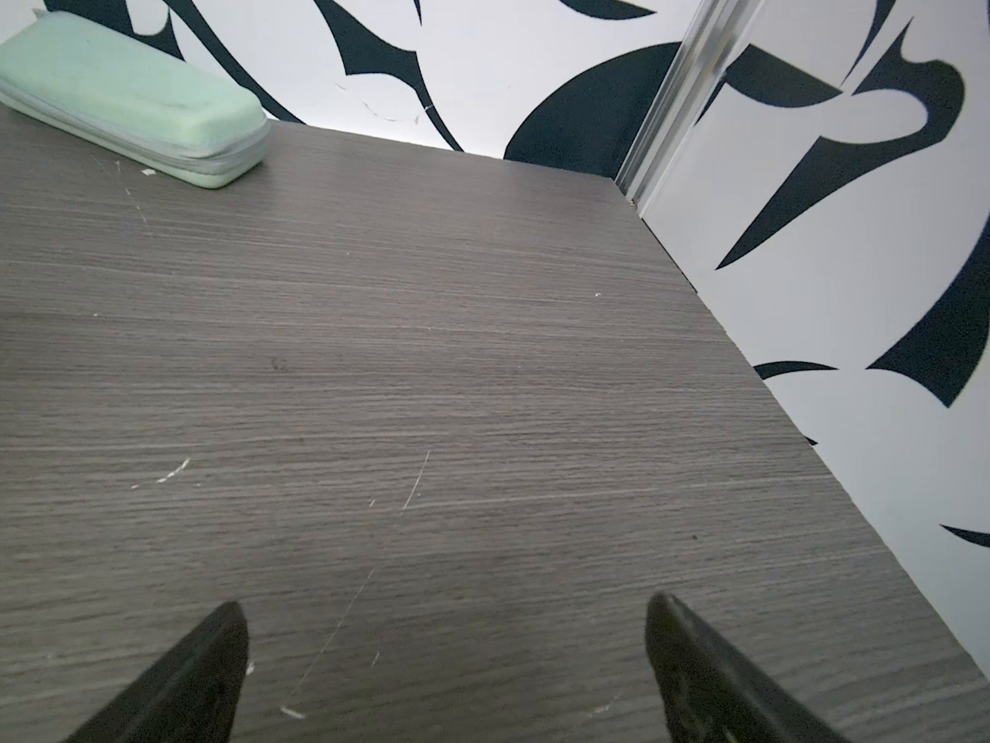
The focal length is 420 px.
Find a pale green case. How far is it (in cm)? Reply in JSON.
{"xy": [128, 96], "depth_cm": 24.0}
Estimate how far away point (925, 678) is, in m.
0.175
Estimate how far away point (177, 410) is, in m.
0.170
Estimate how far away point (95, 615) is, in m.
0.124
